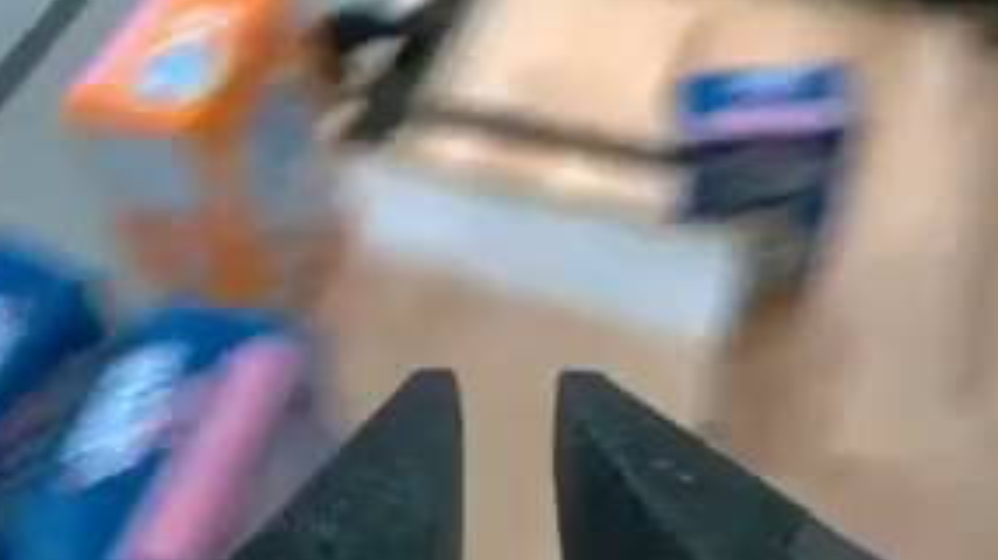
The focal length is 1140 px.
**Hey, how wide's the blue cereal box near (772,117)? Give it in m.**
Approximately 0.068 m.

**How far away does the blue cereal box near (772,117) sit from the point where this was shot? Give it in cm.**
Approximately 47.9 cm.

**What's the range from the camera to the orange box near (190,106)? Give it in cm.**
Approximately 31.0 cm.

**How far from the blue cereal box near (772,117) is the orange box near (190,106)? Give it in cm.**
Approximately 27.2 cm.

